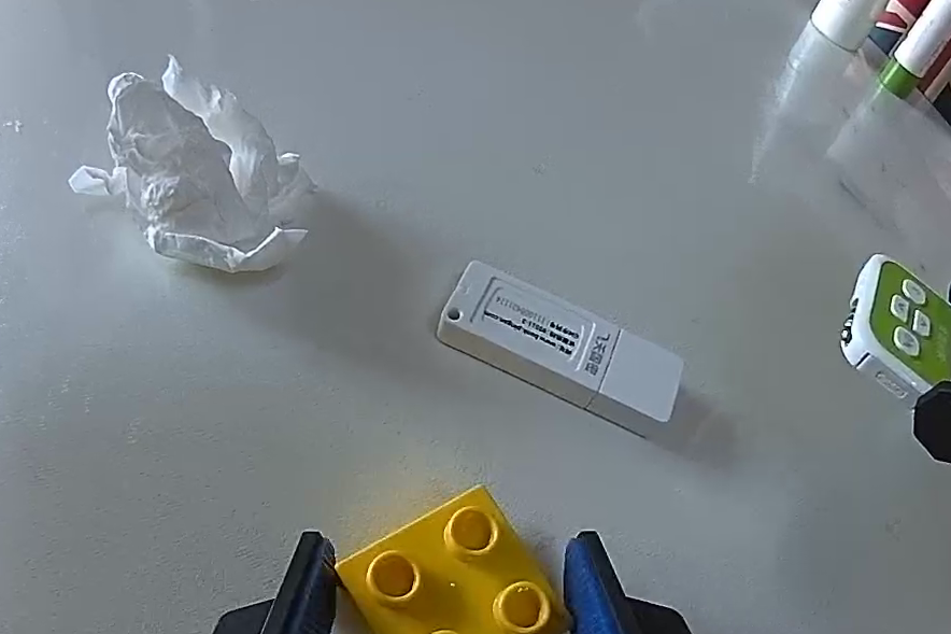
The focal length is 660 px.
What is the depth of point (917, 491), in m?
0.157
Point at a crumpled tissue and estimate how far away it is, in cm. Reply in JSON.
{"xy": [194, 180], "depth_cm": 13.3}
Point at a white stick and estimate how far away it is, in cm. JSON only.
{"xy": [559, 350], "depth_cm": 14.7}
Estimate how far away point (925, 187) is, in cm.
22.8
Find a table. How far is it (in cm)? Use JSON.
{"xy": [550, 18], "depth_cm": 22.4}
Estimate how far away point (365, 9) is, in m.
0.210
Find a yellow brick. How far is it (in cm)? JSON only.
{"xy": [454, 610], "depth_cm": 11.0}
